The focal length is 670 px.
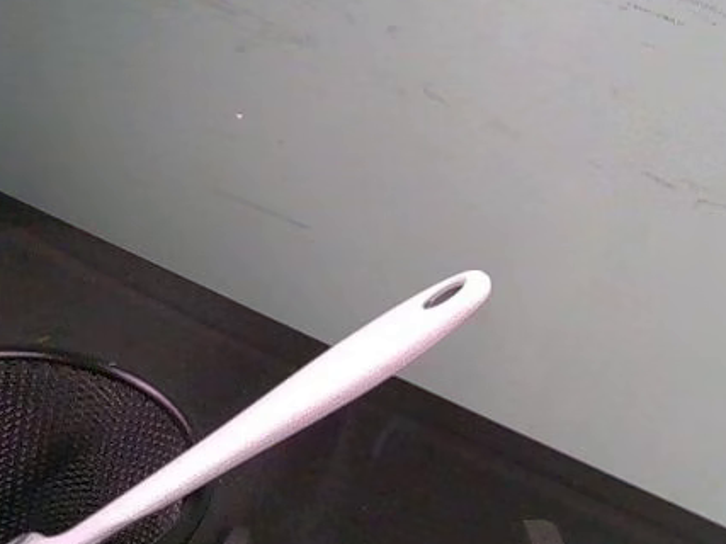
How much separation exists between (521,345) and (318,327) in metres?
0.24

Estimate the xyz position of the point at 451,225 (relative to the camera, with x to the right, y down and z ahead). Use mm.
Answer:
(93, -49, 716)

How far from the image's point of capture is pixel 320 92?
708 millimetres

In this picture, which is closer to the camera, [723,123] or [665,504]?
[665,504]

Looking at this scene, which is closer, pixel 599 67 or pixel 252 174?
pixel 599 67

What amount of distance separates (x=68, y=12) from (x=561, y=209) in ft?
1.93

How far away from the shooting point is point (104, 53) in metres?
0.76

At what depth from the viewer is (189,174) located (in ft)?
2.57

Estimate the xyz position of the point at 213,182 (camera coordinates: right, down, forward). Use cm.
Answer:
(-17.4, -10.3, 77.7)

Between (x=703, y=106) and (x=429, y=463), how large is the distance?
0.44 metres

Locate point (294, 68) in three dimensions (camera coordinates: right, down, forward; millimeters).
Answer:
(-72, -213, 708)

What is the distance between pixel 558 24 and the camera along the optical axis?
62.8 cm

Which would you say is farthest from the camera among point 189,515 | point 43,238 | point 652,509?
point 43,238

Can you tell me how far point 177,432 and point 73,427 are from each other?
3.6cm

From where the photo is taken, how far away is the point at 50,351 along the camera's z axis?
0.19 metres

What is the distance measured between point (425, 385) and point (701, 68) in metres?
0.43

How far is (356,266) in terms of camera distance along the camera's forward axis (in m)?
0.76

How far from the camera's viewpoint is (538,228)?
2.268ft

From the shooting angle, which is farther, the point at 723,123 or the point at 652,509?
the point at 723,123

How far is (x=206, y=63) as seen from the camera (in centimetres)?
73.3

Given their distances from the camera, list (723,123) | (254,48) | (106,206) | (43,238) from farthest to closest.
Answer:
(106,206) > (254,48) > (723,123) > (43,238)

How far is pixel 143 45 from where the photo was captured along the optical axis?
2.446ft

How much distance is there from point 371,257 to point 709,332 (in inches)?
13.98
